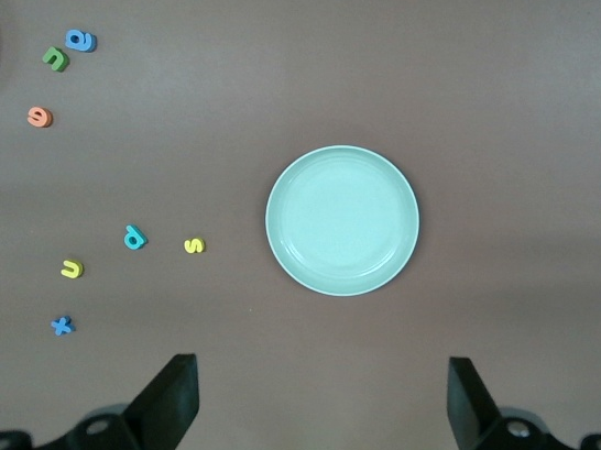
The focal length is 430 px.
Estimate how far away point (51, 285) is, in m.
0.61
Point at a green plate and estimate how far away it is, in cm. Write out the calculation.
Pixel: (342, 220)
Edges: (265, 221), (419, 221)
Size in pixels = 419 - 265 = 154 px
Actual size: about 20.0 cm
Depth = focal length * actual size / size in pixels = 430 * 20.0 / 154 = 55.8 cm
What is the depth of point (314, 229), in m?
0.57
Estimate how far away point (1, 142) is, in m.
0.58
